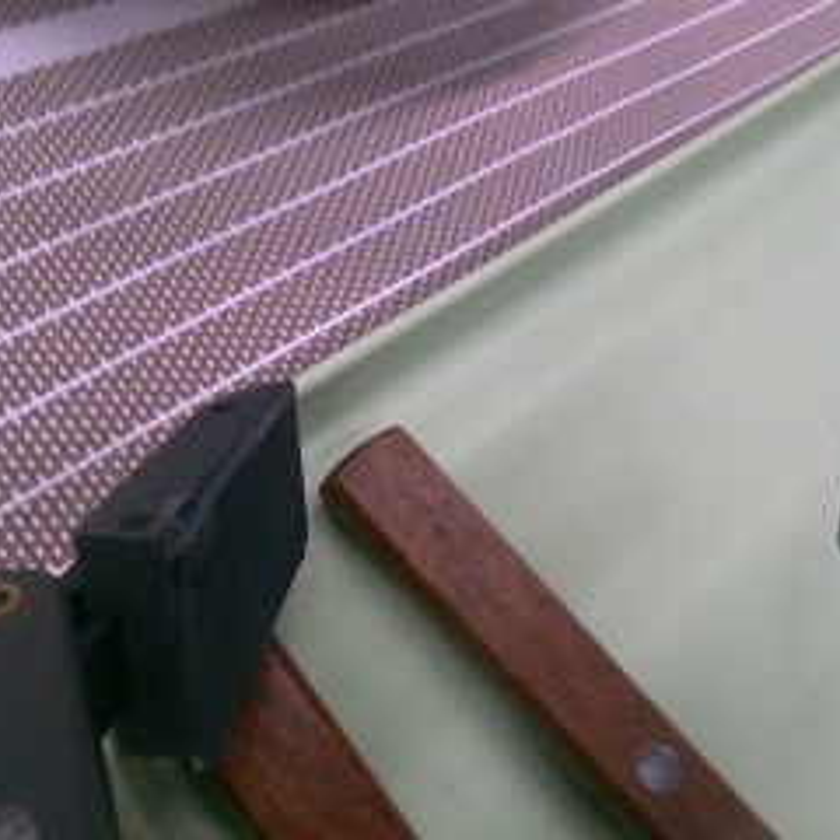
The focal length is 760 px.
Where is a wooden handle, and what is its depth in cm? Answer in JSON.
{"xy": [397, 502], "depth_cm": 11.5}
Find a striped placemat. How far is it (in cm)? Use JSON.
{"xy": [106, 201], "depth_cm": 13.7}
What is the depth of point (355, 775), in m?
0.097
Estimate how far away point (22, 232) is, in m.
0.130
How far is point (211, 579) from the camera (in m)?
0.069
